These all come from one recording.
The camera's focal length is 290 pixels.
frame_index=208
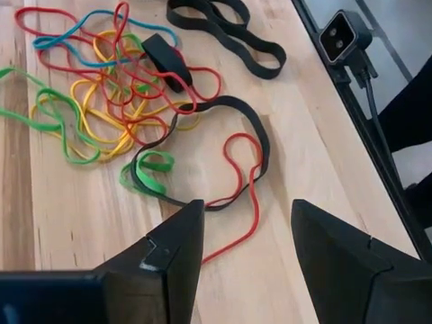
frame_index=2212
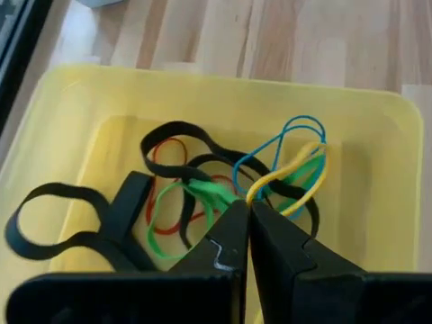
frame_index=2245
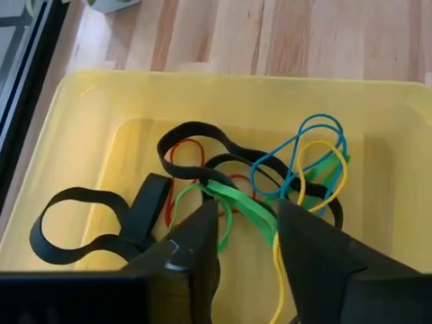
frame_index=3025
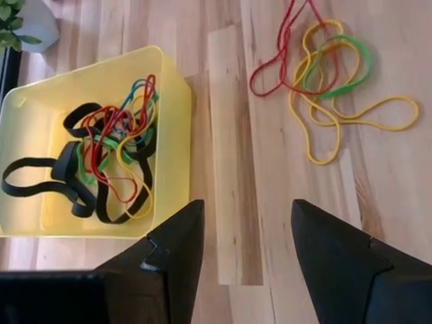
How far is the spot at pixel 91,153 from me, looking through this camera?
Approx. 0.351 metres.
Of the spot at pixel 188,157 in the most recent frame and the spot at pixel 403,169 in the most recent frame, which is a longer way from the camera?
The spot at pixel 188,157 in the most recent frame.
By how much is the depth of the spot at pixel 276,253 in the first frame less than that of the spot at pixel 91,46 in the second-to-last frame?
0.081 metres.
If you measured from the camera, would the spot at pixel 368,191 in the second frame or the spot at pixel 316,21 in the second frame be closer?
The spot at pixel 368,191 in the second frame.
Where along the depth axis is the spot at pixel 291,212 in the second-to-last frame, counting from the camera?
Approx. 0.092 metres.
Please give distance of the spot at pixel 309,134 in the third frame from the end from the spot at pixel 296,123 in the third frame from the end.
Approx. 0.014 metres.
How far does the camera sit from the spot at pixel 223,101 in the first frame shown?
Approx. 0.285 metres.
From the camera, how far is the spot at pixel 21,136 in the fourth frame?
Approx. 0.402 metres.
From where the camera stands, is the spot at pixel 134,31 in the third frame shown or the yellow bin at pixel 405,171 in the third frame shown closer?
The yellow bin at pixel 405,171 in the third frame shown.
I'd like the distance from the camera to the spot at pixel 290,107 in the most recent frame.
Approx. 0.277 metres.
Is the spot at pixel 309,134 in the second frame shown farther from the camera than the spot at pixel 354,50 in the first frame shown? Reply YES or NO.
NO.
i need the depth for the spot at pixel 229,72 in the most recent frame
Approx. 0.320 metres.
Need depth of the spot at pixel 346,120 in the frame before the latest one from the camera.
Approx. 0.208 metres.
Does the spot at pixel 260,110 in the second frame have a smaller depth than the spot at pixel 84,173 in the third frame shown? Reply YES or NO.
YES.
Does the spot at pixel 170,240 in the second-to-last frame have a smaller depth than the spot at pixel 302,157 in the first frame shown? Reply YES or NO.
YES.
